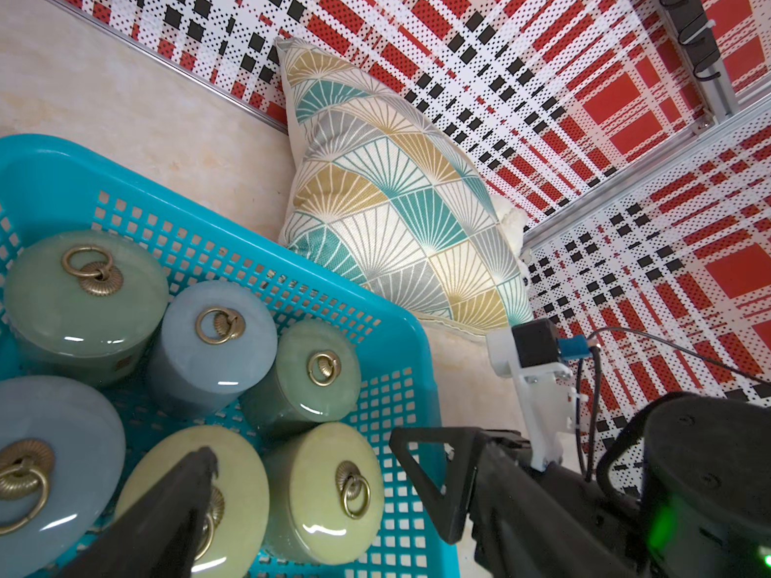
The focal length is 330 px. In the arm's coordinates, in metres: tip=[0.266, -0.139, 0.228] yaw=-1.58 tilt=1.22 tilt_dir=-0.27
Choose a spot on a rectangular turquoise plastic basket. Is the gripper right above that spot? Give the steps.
Rectangular turquoise plastic basket: pixel (33, 187)
Spot straight below the gripper: (204, 508)
Offset right in the picture ≈ -0.144 m
Offset up in the picture ≈ 0.152 m
Picture right, in the arm's axes = (cos(yaw), sin(yaw)) = (cos(-1.58), sin(-1.58)) = (-0.009, -1.000)
Picture up, in the arm's axes = (-sin(yaw), cos(yaw)) = (1.000, -0.009)
Move = offset right × picture right + offset up × picture up = -0.144 × (-0.009, -1.000) + 0.152 × (1.000, -0.009) = (0.153, 0.143) m
Target = tip + move = (0.266, -0.139) + (0.153, 0.143) = (0.419, 0.004) m
Length of the move = √(0.153² + 0.143²) = 0.209 m
Lined up (within 0.02 m)? 0.209 ≥ 0.02, so no
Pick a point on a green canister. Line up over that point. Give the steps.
Green canister: pixel (305, 394)
Spot straight below the gripper: (204, 508)
Offset right in the picture ≈ 0.057 m
Offset up in the picture ≈ 0.071 m
Picture right, in the arm's axes = (cos(yaw), sin(yaw)) = (cos(-1.58), sin(-1.58)) = (-0.009, -1.000)
Picture up, in the arm's axes = (-sin(yaw), cos(yaw)) = (1.000, -0.009)
Move = offset right × picture right + offset up × picture up = 0.057 × (-0.009, -1.000) + 0.071 × (1.000, -0.009) = (0.070, -0.058) m
Target = tip + move = (0.266, -0.139) + (0.070, -0.058) = (0.336, -0.197) m
Length of the move = √(0.070² + (-0.058)²) = 0.091 m
Lined up to begin with (within 0.02 m)? 0.091 ≥ 0.02, so no
